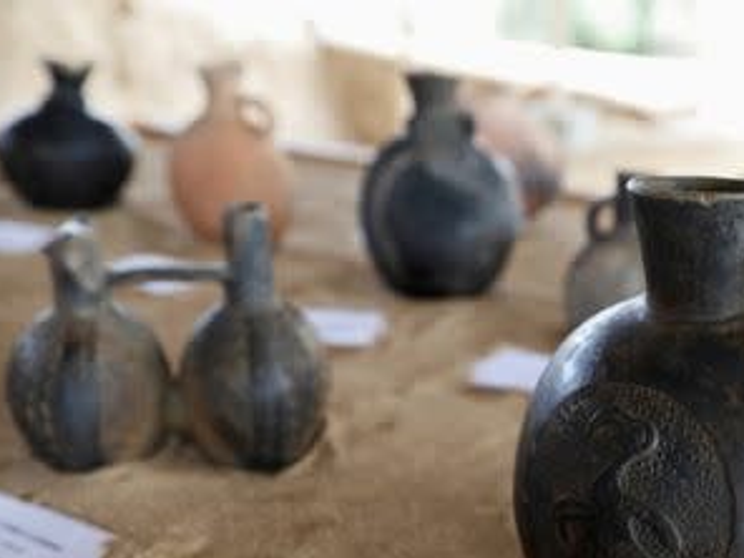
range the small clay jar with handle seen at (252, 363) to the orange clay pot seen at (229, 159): 53.9 cm
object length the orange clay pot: 15.1 cm
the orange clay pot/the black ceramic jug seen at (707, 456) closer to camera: The black ceramic jug
